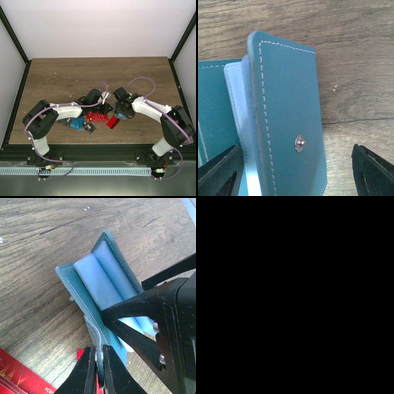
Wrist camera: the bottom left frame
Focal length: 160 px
[request] depth from camera for the teal card holder at pixel column 88, row 299
[reply] 5.1 inches
[request] depth from camera for the spot at pixel column 67, row 310
[reply] 6.4 inches
[request] depth from camera for the spot at pixel column 80, row 209
[reply] 8.3 inches
[request] depth from camera for the spot at pixel column 16, row 331
[reply] 5.3 inches
[request] depth from camera for the spot at pixel column 78, row 374
[reply] 2.4 inches
[request] depth from camera for the spot at pixel column 178, row 336
[reply] 2.8 inches
